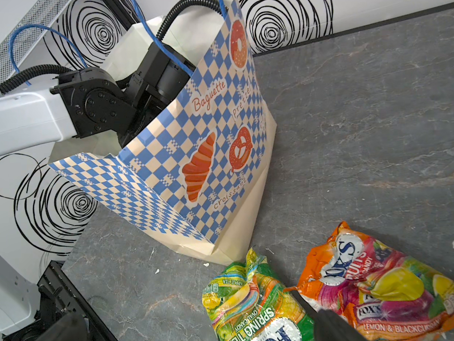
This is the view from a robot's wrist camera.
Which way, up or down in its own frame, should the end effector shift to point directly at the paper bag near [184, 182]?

Down

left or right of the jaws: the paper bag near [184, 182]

Left

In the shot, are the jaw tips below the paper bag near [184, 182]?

Yep

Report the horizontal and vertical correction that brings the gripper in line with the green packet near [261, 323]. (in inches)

3.2 inches right and 7.7 inches down

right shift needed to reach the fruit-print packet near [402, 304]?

Yep

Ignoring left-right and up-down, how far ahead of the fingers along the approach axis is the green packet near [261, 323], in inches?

5.4 inches

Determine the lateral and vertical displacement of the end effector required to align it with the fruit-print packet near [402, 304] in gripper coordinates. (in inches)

7.5 inches right and 4.3 inches down

